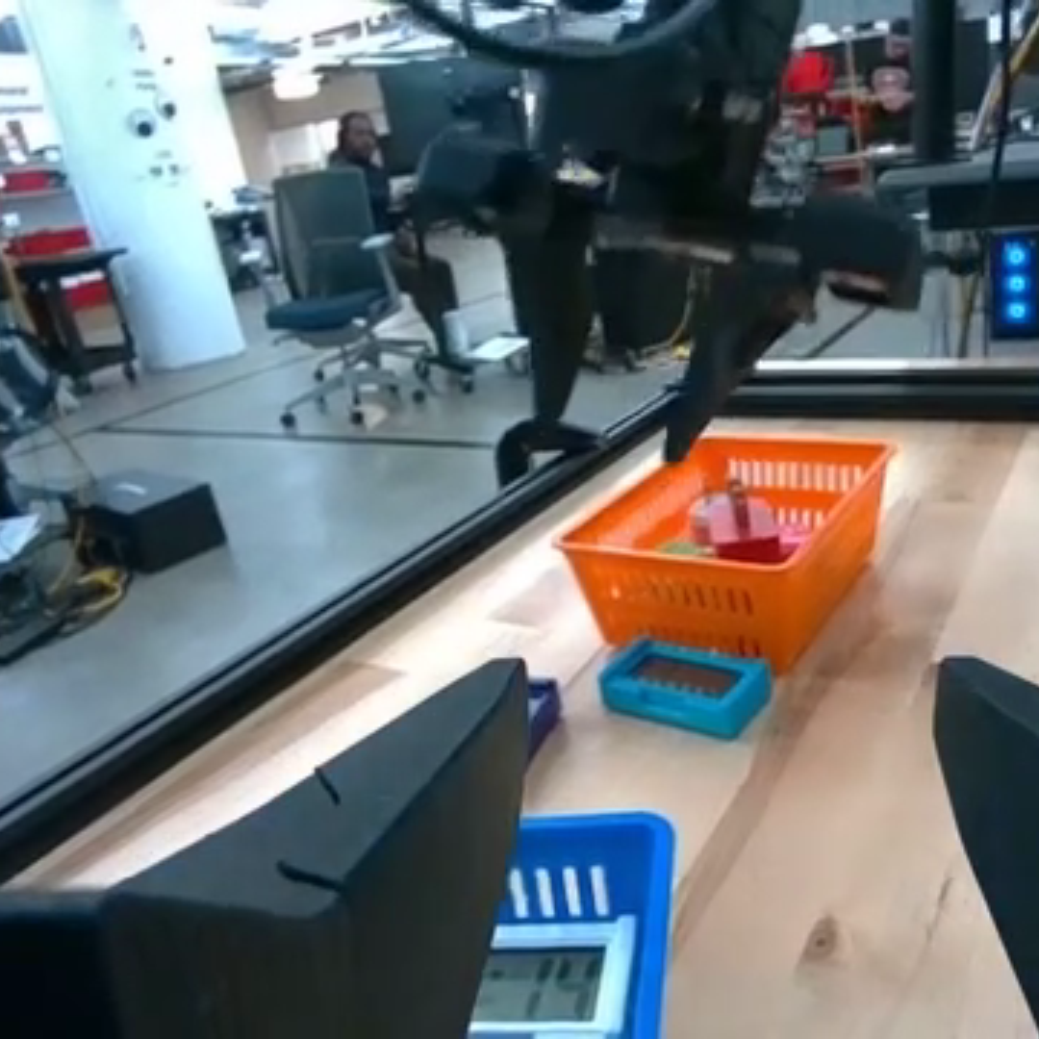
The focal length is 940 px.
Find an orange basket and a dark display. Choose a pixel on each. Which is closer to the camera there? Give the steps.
Orange basket: at (711, 604), depth ~ 38.7 cm
Dark display: at (538, 979), depth ~ 22.4 cm
Depths: 22.4 < 38.7
Answer: dark display
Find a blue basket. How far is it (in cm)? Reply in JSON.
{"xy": [616, 847], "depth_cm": 23.5}
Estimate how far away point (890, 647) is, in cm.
40.4
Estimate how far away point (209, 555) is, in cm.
305.6
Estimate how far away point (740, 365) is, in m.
0.349
